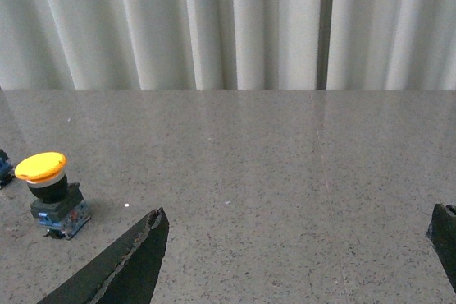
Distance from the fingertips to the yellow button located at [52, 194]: eleven inches.
